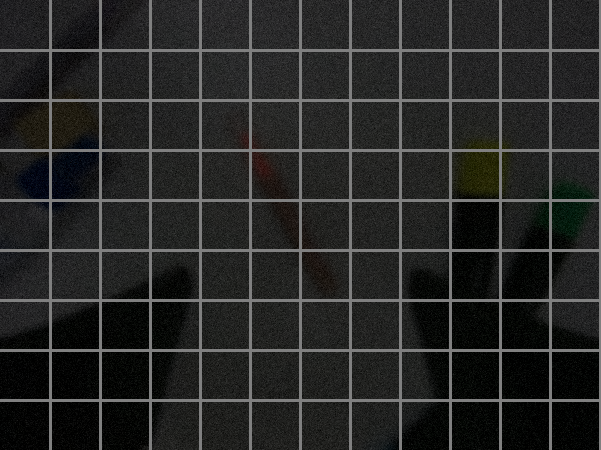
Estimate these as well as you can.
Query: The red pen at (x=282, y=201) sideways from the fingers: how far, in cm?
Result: 0.9 centimeters left
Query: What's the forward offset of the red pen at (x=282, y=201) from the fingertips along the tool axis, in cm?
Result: 6.2 centimeters
